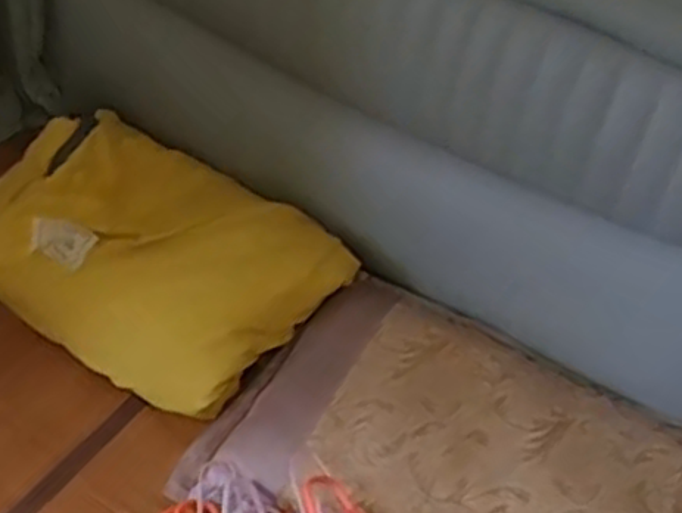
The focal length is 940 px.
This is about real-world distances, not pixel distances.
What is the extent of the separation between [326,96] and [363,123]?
0.09 m

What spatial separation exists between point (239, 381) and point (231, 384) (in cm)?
1.6

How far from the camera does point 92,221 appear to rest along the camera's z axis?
138.7 cm

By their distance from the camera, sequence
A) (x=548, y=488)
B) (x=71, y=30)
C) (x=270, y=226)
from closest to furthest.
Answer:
(x=548, y=488) → (x=270, y=226) → (x=71, y=30)

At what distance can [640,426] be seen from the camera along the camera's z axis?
1.28 m

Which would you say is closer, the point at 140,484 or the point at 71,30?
the point at 140,484

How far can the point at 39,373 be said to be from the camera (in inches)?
51.63

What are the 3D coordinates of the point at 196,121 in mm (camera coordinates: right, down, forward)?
(-225, -210, 1466)

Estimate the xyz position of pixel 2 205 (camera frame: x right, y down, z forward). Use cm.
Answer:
(-48.5, -7.3, 134.9)

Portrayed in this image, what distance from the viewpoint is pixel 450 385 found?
128.8cm

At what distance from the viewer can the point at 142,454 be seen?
125.2 centimetres

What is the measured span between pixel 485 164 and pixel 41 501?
0.73 metres

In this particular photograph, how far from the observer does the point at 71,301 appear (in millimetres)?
1308

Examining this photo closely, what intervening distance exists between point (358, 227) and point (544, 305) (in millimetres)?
306

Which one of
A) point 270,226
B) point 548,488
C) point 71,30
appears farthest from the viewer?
point 71,30

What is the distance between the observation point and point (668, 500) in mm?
1207

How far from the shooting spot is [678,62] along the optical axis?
3.731 feet

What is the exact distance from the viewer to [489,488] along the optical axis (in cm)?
118.7

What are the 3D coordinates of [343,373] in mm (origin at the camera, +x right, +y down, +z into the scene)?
(4, 160, 1285)

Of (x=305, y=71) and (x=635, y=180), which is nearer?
(x=635, y=180)

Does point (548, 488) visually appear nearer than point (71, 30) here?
Yes

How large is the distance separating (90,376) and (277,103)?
0.46m

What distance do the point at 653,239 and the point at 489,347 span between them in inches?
10.98
